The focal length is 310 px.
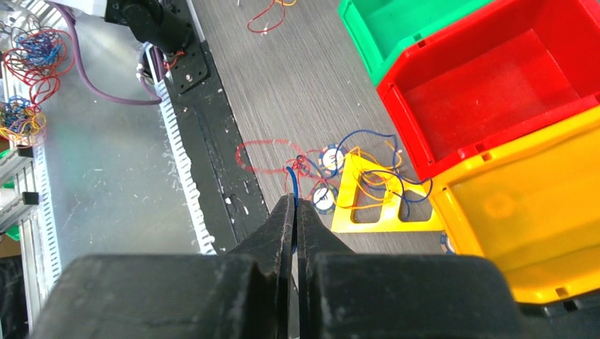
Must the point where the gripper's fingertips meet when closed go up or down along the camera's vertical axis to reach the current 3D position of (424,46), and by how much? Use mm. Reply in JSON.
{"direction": "up", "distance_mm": 134}

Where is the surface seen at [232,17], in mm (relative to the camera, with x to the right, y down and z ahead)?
(-114, -252, 499)

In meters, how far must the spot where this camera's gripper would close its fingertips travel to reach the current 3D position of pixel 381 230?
0.223

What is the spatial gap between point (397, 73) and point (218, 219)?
1.030 ft

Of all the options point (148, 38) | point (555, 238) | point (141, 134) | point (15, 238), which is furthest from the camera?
point (15, 238)

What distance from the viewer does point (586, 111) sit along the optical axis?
0.765 feet

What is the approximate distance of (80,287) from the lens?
32 mm

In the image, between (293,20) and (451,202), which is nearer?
(451,202)

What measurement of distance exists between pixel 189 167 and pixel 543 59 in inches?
18.78

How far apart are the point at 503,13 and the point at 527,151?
0.421 feet

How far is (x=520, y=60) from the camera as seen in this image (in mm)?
321

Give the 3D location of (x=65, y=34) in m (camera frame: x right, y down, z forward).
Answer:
(-0.535, -0.309, 0.686)

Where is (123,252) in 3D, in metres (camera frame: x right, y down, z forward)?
(-0.308, 0.142, 0.524)

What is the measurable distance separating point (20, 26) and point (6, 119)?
240 mm

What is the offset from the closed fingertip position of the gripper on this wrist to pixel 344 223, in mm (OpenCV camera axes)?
(54, 46, 214)

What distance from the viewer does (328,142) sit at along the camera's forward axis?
1.318 ft

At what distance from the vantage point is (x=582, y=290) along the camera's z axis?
221mm

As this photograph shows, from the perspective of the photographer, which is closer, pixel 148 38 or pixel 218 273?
pixel 218 273

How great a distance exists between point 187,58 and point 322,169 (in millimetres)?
313

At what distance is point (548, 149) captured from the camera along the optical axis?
0.985 ft

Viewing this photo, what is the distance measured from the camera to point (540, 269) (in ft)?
0.893

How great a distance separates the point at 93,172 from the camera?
58.6 centimetres

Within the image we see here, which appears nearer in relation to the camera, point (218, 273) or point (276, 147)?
point (218, 273)

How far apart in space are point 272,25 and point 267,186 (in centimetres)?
24.4

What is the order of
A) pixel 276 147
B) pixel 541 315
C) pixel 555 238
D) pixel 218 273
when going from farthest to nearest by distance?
pixel 276 147
pixel 555 238
pixel 541 315
pixel 218 273

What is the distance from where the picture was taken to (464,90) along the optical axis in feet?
1.116

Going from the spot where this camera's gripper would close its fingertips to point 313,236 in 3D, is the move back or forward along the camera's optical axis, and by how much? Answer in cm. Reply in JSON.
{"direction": "back", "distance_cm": 5.5}
